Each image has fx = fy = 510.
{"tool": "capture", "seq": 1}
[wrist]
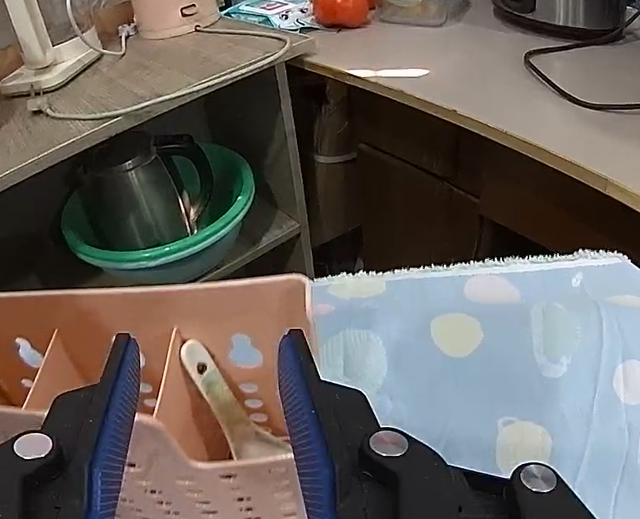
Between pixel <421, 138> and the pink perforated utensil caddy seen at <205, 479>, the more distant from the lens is pixel <421, 138>.
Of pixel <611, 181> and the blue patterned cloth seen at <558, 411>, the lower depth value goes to the blue patterned cloth seen at <558, 411>.
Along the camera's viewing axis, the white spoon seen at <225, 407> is 23.7 cm out.
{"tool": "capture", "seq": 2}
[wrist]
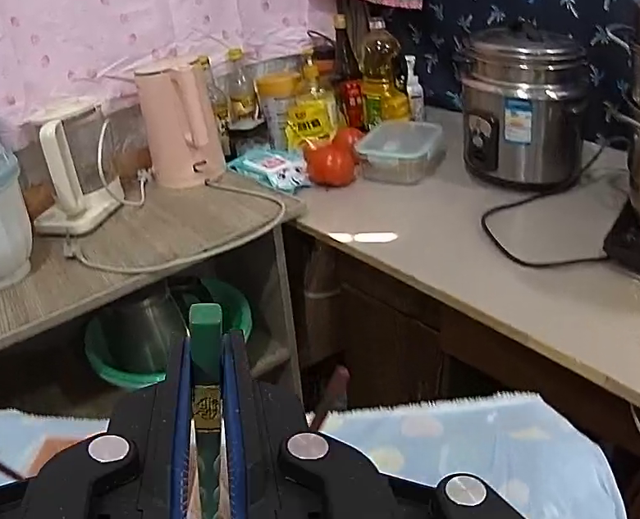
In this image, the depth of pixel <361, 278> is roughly 101.1 cm.
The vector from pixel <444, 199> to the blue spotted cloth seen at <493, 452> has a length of 53.2 cm.
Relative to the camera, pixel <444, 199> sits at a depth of 89.0 cm.
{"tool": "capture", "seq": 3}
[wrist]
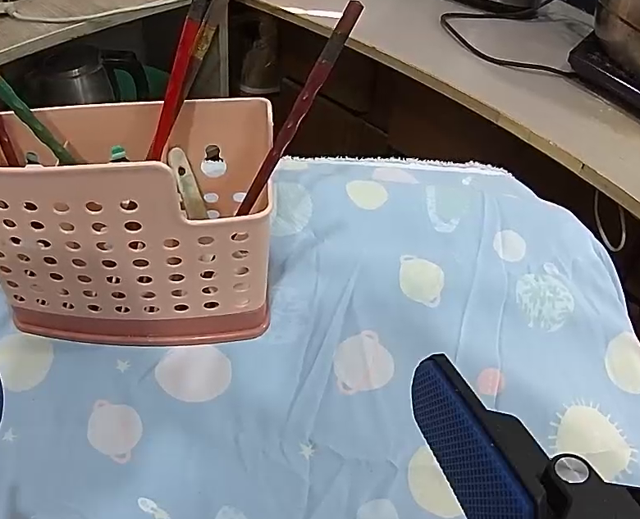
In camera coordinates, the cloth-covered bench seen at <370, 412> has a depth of 31.2 cm.
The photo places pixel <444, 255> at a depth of 39.0 cm.
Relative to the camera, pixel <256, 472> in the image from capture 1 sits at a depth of 19.4 cm.
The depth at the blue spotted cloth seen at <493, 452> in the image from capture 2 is 44.3 cm.
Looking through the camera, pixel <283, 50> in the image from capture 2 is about 120.4 cm away.
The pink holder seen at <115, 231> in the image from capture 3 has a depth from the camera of 25.7 cm.
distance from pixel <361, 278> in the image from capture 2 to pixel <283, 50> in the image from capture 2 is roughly 61.1 cm
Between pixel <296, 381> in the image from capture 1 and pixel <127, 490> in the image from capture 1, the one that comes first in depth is pixel <296, 381> in the image from capture 1.
